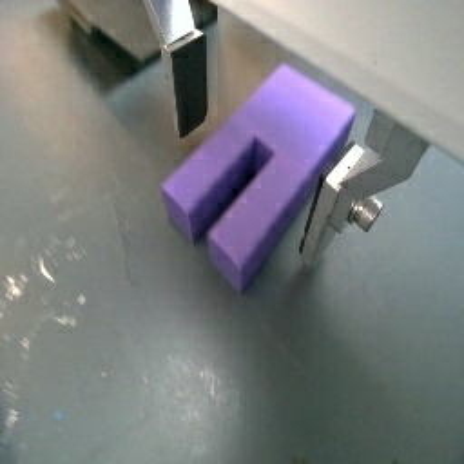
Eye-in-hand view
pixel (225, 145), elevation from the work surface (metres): 0.020
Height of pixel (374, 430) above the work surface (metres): 0.000
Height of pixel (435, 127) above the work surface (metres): 0.085
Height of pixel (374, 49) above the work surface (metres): 0.091
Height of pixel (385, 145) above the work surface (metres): 0.061
